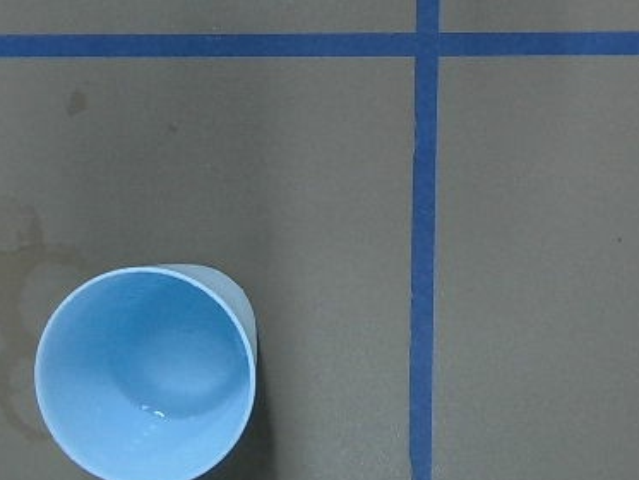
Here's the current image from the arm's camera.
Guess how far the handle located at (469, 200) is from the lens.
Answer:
This photo doesn't show any handle.
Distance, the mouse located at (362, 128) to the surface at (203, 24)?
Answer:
This image doesn't seem to have a mouse in it.
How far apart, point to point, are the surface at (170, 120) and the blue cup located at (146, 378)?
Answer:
Roughly 11.3 cm.
